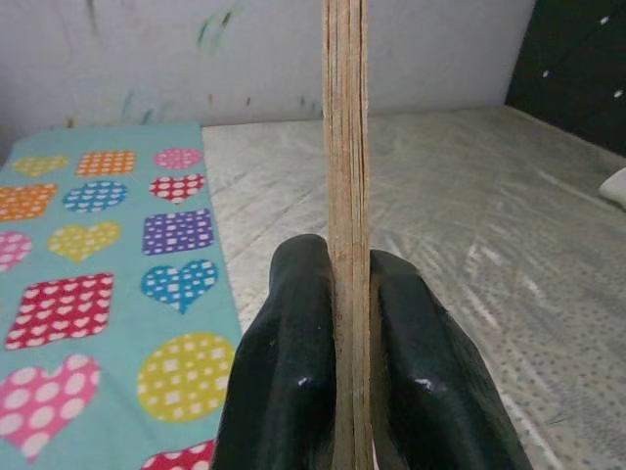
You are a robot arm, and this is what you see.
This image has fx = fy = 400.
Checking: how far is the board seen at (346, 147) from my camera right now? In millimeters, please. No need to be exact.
Looks like 85 mm.

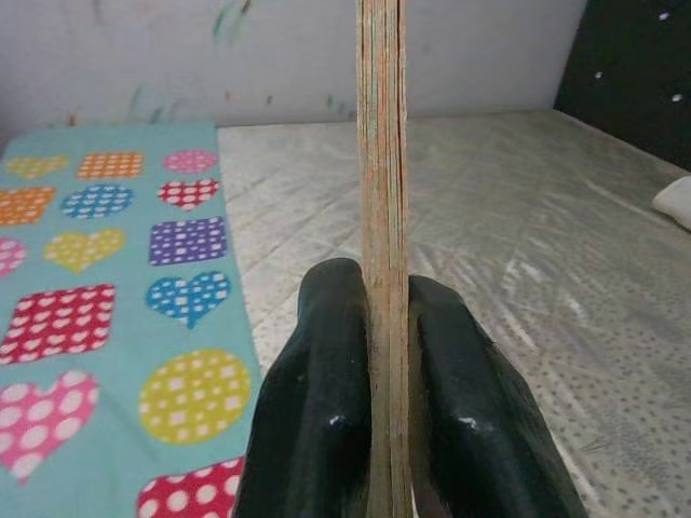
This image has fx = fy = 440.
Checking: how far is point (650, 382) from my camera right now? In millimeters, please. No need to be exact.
Looks like 575 mm.

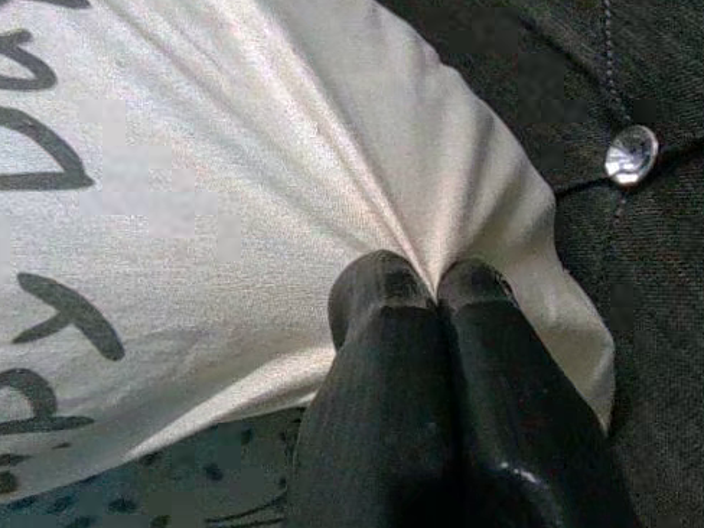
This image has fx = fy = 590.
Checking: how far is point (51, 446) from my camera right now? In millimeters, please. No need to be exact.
Looks like 121 mm.

